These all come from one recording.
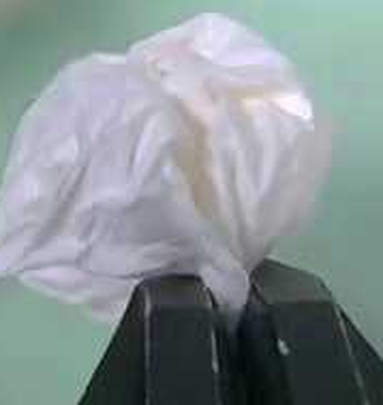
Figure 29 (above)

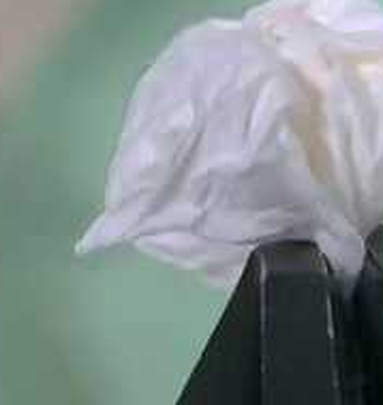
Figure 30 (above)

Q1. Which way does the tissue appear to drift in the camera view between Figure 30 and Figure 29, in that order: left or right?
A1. Left

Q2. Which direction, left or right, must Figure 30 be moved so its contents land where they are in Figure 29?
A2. Left

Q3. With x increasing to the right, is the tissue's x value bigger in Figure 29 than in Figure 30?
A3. No

